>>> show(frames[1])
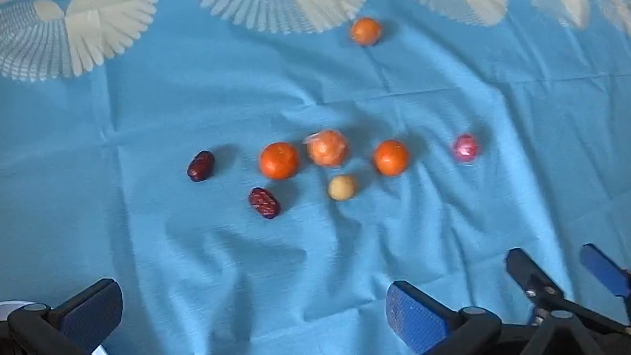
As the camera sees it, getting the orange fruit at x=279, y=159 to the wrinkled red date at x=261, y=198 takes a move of 1.7 cm to the left, 3.7 cm down and 1.0 cm back.
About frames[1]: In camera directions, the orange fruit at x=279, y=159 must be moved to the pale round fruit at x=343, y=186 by 6.2 cm to the right, 2.6 cm down and 0.0 cm back.
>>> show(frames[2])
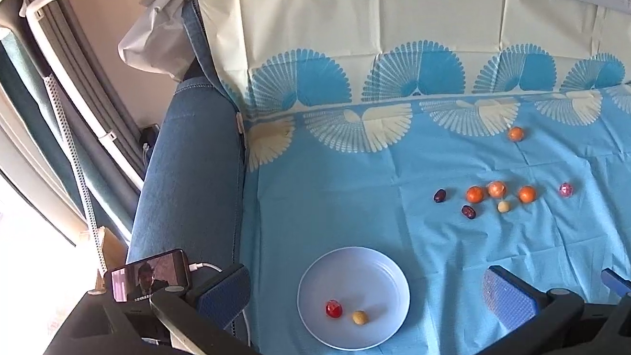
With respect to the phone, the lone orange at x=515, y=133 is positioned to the right in the frame.
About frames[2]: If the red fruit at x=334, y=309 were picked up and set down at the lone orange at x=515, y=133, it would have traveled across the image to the right.
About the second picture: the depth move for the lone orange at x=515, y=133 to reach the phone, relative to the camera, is closer
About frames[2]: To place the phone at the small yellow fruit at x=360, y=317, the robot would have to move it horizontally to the right in the image.
